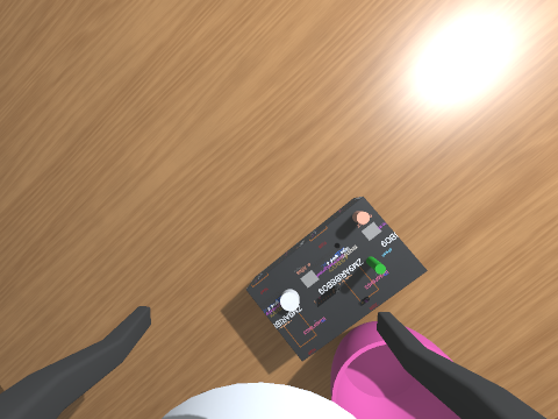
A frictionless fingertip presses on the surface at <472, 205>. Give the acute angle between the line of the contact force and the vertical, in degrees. 0 deg
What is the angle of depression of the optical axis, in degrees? 85 deg
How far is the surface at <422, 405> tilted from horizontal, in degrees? 73 deg
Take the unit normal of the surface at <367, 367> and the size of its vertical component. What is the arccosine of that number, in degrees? 0 deg
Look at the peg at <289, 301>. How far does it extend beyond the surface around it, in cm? 1 cm
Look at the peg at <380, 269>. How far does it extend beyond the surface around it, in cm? 3 cm
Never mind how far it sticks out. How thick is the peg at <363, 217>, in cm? 1 cm
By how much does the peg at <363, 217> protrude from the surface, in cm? 2 cm
